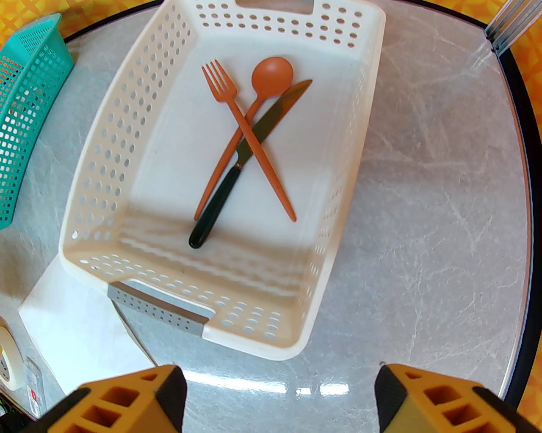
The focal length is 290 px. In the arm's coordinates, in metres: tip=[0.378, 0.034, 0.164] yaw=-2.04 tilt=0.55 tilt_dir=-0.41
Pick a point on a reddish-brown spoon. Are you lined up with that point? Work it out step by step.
Reddish-brown spoon: pixel (271, 76)
Where the gripper would land: (284, 301)
Gap right in the picture ≈ -0.009 m
Gap up in the picture ≈ 0.207 m
Picture right, in the arm's axes = (cos(yaw), sin(yaw)) = (cos(-2.04), sin(-2.04)) = (-0.452, -0.892)
Picture up, in the arm's axes = (-sin(yaw), cos(yaw)) = (0.892, -0.452)
Move = gap right × picture right + gap up × picture up = -0.009 × (-0.452, -0.892) + 0.207 × (0.892, -0.452) = (0.189, -0.086) m
Target = tip + move = (0.378, 0.034) + (0.189, -0.086) = (0.567, -0.052) m
Distance to move = √(0.189² + (-0.086)²) = 0.208 m
Lined up (within 0.02 m)? 0.208 ≥ 0.02, so no
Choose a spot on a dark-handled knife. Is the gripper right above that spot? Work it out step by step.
Dark-handled knife: pixel (224, 198)
Where the gripper would land: (284, 301)
Gap right in the picture ≈ -0.052 m
Gap up in the picture ≈ 0.091 m
Picture right, in the arm's axes = (cos(yaw), sin(yaw)) = (cos(-2.04), sin(-2.04)) = (-0.452, -0.892)
Picture up, in the arm's axes = (-sin(yaw), cos(yaw)) = (0.892, -0.452)
Move = gap right × picture right + gap up × picture up = -0.052 × (-0.452, -0.892) + 0.091 × (0.892, -0.452) = (0.105, 0.005) m
Target = tip + move = (0.378, 0.034) + (0.105, 0.005) = (0.483, 0.039) m
Distance to move = √(0.105² + 0.005²) = 0.105 m
Lined up (within 0.02 m)? 0.105 ≥ 0.02, so no
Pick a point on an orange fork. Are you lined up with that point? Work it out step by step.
Orange fork: pixel (250, 139)
Where the gripper would land: (284, 301)
Gap right in the picture ≈ -0.029 m
Gap up in the picture ≈ 0.143 m
Picture right, in the arm's axes = (cos(yaw), sin(yaw)) = (cos(-2.04), sin(-2.04)) = (-0.452, -0.892)
Picture up, in the arm's axes = (-sin(yaw), cos(yaw)) = (0.892, -0.452)
Move = gap right × picture right + gap up × picture up = -0.029 × (-0.452, -0.892) + 0.143 × (0.892, -0.452) = (0.141, -0.039) m
Target = tip + move = (0.378, 0.034) + (0.141, -0.039) = (0.519, -0.005) m
Distance to move = √(0.141² + (-0.039)²) = 0.146 m
Lined up (within 0.02 m)? 0.146 ≥ 0.02, so no
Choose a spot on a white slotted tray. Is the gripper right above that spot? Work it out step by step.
White slotted tray: pixel (106, 148)
Where the gripper would land: (284, 301)
Gap right in the picture ≈ -0.152 m
Gap up in the picture ≈ 0.132 m
Picture right, in the arm's axes = (cos(yaw), sin(yaw)) = (cos(-2.04), sin(-2.04)) = (-0.452, -0.892)
Picture up, in the arm's axes = (-sin(yaw), cos(yaw)) = (0.892, -0.452)
Move = gap right × picture right + gap up × picture up = -0.152 × (-0.452, -0.892) + 0.132 × (0.892, -0.452) = (0.186, 0.076) m
Target = tip + move = (0.378, 0.034) + (0.186, 0.076) = (0.564, 0.110) m
Distance to move = √(0.186² + 0.076²) = 0.201 m
Lined up (within 0.02 m)? 0.201 ≥ 0.02, so no
